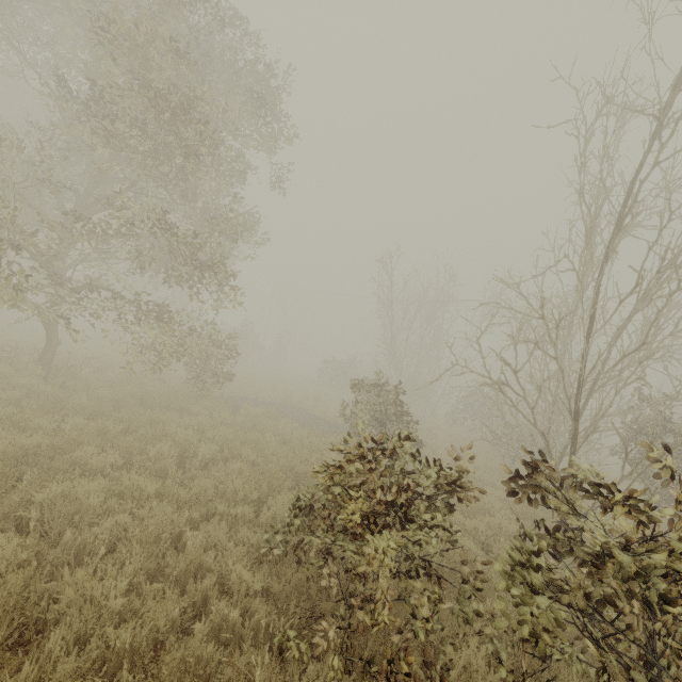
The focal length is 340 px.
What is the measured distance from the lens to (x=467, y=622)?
10.3 feet

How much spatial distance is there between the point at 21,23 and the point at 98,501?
14624 mm

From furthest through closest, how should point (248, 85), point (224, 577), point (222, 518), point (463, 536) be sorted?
point (248, 85) > point (463, 536) > point (222, 518) > point (224, 577)

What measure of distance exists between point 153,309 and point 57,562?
872 centimetres

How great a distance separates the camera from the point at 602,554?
2828mm

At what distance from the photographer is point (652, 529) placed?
9.71ft

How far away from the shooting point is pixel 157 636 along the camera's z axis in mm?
3084

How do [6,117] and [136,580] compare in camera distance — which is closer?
[136,580]

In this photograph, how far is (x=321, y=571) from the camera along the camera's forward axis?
150 inches

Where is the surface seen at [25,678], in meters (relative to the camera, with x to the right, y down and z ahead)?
(-2.30, 2.46, 2.49)

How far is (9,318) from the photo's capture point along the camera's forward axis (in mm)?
21422

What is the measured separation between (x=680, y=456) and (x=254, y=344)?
31.4 m

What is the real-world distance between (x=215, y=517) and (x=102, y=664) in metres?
2.39

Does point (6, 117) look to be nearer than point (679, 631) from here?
No

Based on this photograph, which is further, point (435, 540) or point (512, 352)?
point (512, 352)

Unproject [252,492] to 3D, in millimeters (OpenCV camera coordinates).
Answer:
(-1529, 2609, 5859)

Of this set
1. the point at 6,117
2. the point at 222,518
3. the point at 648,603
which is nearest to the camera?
the point at 648,603

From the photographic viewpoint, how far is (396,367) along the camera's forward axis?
21.3 metres

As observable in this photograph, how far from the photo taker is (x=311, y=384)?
26.7 meters

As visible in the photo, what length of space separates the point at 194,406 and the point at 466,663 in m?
9.08

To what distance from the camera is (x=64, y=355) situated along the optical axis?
534 inches

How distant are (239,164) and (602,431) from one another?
12705mm

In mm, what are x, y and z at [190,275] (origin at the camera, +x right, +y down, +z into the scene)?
(-4242, -1844, 9594)
